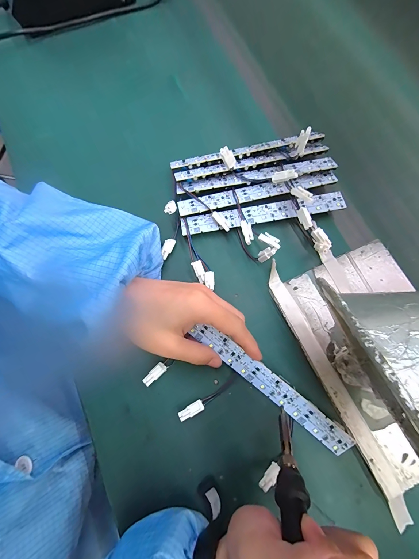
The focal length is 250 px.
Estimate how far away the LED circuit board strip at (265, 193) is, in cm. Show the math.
Endpoints: (178, 209), (334, 174)
Real size ~ 19.1 cm
Size in the image = sqrt((334 - 178)**2 + (209 - 174)**2) = 160 px
Depth = focal length * real size / size in the image = 250 * 19.1 / 160 = 29.8 cm
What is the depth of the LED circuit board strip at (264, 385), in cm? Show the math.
Endpoints: (197, 325), (349, 449)
Real size ~ 19.0 cm
Size in the image = sqrt((349 - 197)**2 + (449 - 325)**2) = 196 px
Depth = focal length * real size / size in the image = 250 * 19.0 / 196 = 24.2 cm
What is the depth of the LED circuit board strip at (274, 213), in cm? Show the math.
Endpoints: (180, 227), (344, 200)
Real size ~ 19.5 cm
Size in the image = sqrt((344 - 180)**2 + (227 - 200)**2) = 166 px
Depth = focal length * real size / size in the image = 250 * 19.5 / 166 = 29.4 cm
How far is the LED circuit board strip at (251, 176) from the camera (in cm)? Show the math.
Endpoints: (184, 188), (335, 162)
Real size ~ 18.6 cm
Size in the image = sqrt((335 - 184)**2 + (188 - 162)**2) = 153 px
Depth = focal length * real size / size in the image = 250 * 18.6 / 153 = 30.4 cm
